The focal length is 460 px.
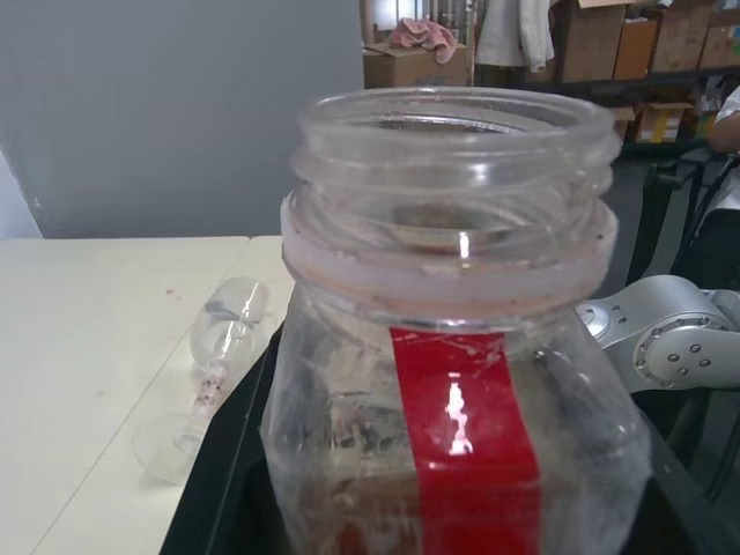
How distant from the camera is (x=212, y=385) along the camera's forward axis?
0.322 meters

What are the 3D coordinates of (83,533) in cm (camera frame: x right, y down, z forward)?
(-17.3, 15.3, 27.0)

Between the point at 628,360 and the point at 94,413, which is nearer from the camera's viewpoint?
the point at 628,360

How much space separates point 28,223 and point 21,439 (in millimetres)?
498

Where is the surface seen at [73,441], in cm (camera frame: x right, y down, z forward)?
(-21.9, 11.8, 33.0)

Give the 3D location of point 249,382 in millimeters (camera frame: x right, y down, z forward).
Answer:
(-19, 16, 71)

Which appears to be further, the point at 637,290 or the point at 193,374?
the point at 193,374

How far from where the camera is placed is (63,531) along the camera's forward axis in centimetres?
27.3

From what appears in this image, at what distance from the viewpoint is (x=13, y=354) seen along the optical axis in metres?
0.424

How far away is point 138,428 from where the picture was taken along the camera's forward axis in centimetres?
33.9

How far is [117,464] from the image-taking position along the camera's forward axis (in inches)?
12.24

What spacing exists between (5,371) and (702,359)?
541 mm

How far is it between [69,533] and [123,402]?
0.108 meters

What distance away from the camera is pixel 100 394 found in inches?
14.63

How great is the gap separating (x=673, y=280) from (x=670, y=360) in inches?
2.16

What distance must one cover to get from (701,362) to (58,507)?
0.403 m

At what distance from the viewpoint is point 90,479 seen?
302 mm

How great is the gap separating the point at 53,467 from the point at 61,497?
30 mm

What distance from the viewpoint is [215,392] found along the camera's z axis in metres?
0.320

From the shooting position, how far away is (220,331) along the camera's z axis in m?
0.360
